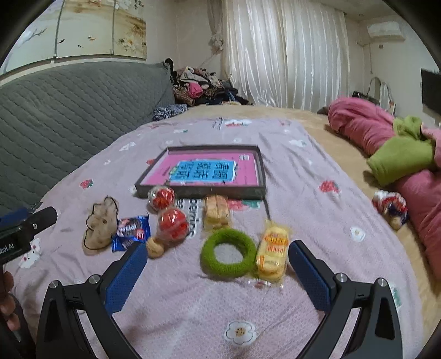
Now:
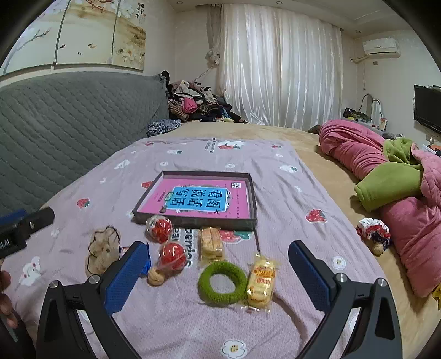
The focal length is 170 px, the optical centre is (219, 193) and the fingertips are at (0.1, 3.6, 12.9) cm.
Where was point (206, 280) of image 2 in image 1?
[210, 251]
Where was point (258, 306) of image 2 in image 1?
[269, 279]
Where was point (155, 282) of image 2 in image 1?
[153, 253]
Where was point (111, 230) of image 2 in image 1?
[110, 201]
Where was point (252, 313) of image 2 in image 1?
[263, 288]
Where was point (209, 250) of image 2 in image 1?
[214, 216]
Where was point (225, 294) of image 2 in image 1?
[231, 265]
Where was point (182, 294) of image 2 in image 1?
[182, 267]
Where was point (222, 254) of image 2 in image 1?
[227, 221]
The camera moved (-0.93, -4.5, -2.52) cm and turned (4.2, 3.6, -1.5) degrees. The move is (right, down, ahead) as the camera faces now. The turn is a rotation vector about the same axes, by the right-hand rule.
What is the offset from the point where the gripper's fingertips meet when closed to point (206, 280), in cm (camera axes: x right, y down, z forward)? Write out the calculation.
Match in image 1: (210, 251)
Lens distortion: too large to triangulate
Estimated depth ~ 24.3 cm
Right of the camera ~ -1.9 cm
Down from the camera ~ 13.8 cm
Offset = (right, down, depth) - fingertips = (-1.9, 13.8, 24.3) - (0.1, 3.6, 12.9) = (-2.0, 10.2, 11.4) cm
Between the fingers? no
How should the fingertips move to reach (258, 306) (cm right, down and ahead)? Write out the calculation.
Match in image 1: (269, 279)
Lens distortion: too large to triangulate
Estimated depth ~ 20.9 cm
Right of the camera ~ 5.9 cm
Down from the camera ~ 16.9 cm
Offset = (right, down, depth) - fingertips = (5.9, 16.9, 20.9) - (0.1, 3.6, 12.9) = (5.8, 13.3, 8.0) cm
Between the fingers? no
